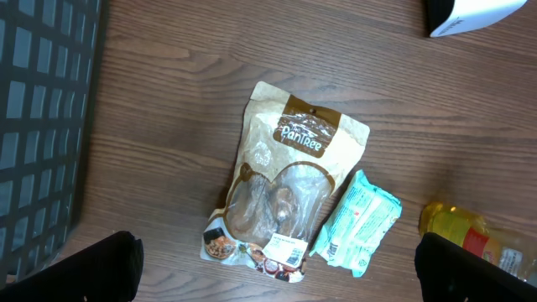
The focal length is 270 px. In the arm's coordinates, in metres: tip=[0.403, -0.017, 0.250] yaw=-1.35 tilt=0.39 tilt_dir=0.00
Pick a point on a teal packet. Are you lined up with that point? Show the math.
Teal packet: pixel (366, 214)
Where the gripper would land: (252, 165)
Gap right in the picture ≈ 0.143 m
Gap up in the picture ≈ -0.062 m
Picture right, in the arm's axes = (cos(yaw), sin(yaw)) = (cos(-1.35), sin(-1.35)) = (0.219, -0.976)
Picture up, in the arm's axes = (-sin(yaw), cos(yaw)) = (0.976, 0.219)
Move = gap right * picture right + gap up * picture up = 0.143 * (0.219, -0.976) + (-0.062) * (0.976, 0.219) = (-0.029, -0.153) m
Goal = tip + move = (0.403, -0.017) + (-0.029, -0.153) = (0.374, -0.170) m
Length of the move = sqrt((-0.029)^2 + (-0.153)^2) = 0.156 m
Lined up (within 0.02 m)? 0.156 >= 0.02, so no
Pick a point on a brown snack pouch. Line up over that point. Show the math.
Brown snack pouch: pixel (303, 141)
Where the gripper would land: (252, 165)
Gap right in the picture ≈ 0.064 m
Gap up in the picture ≈ 0.028 m
Picture right, in the arm's axes = (cos(yaw), sin(yaw)) = (cos(-1.35), sin(-1.35)) = (0.219, -0.976)
Picture up, in the arm's axes = (-sin(yaw), cos(yaw)) = (0.976, 0.219)
Move = gap right * picture right + gap up * picture up = 0.064 * (0.219, -0.976) + 0.028 * (0.976, 0.219) = (0.041, -0.056) m
Goal = tip + move = (0.403, -0.017) + (0.041, -0.056) = (0.444, -0.073) m
Length of the move = sqrt(0.041^2 + (-0.056)^2) = 0.069 m
Lined up already (within 0.02 m)? 0.069 >= 0.02, so no
